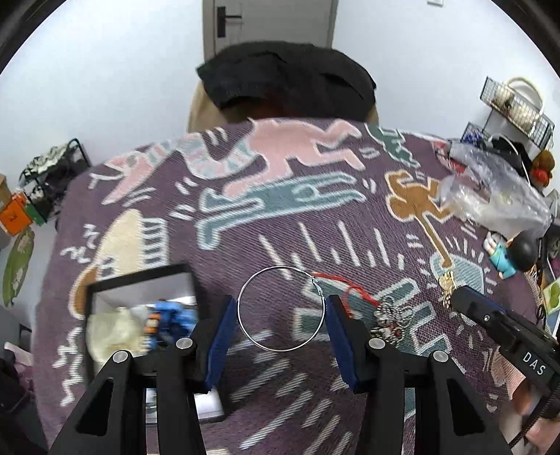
i need the depth for pixel x=302, y=427
Report lengths in centimeters. Answer: Roughly 12.7 centimeters.
Find which of pixel x=450, y=125 and pixel x=233, y=411 lies farther from the camera. Answer: Pixel x=450, y=125.
I want to know how far pixel x=345, y=357 is from the camera. Report lengths in centimeters. Answer: Roughly 7.5 centimeters.
I want to know how far pixel x=397, y=80 is from the camera. Report lengths in centimeters. Answer: Roughly 85.7 centimeters.
How far from the camera would you say pixel x=212, y=228 is? Report lengths in centimeters. Answer: Roughly 25.0 centimeters.
